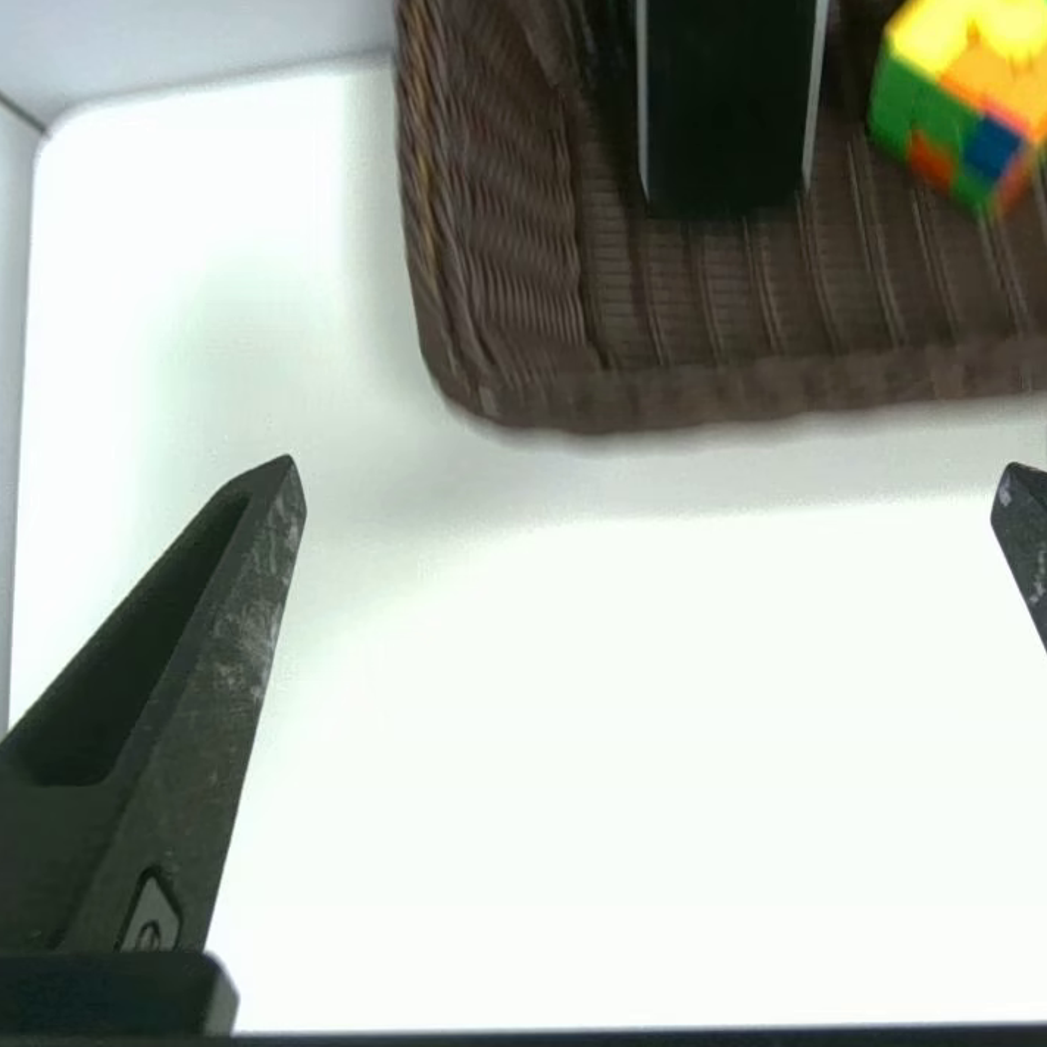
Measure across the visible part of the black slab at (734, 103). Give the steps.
Actual size ≈ 6.1 cm
Opposite edges: (635, 103), (816, 103)
Apparent size = 816 - 635 = 181 px
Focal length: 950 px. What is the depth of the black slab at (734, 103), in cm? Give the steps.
Distance from the camera = focal length · actual size / apparent size = 950 · 6.1 / 181 = 32.0 cm
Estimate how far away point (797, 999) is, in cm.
32.3
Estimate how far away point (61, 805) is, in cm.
7.2
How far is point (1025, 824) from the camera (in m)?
0.32
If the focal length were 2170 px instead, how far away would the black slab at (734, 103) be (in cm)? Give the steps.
Distance from the camera = focal length · actual size / apparent size = 2170 · 6.1 / 181 = 73.1 cm
